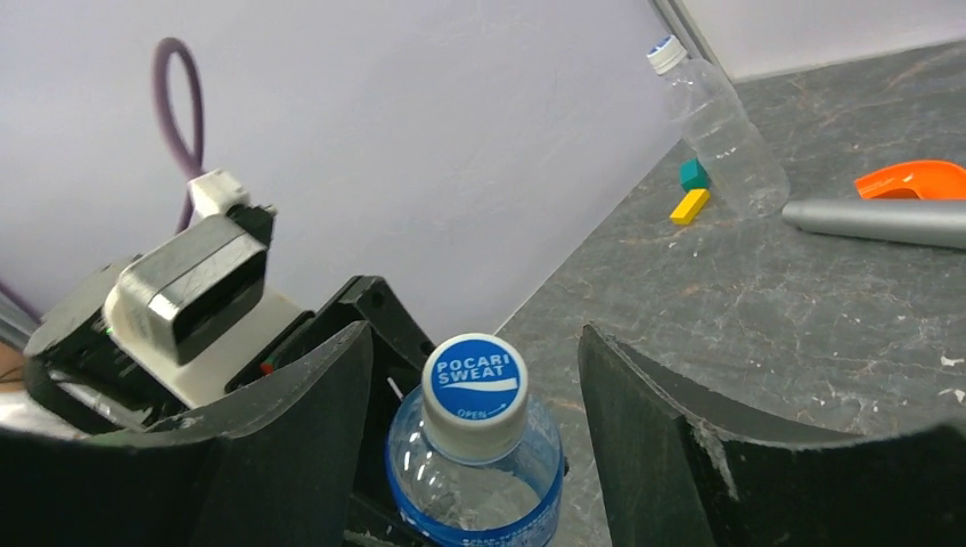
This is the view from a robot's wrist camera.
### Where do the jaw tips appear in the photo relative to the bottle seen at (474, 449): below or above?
above

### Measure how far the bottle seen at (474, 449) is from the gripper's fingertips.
1.4 inches

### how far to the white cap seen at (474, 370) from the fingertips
0.7 inches

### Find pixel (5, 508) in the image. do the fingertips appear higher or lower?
higher

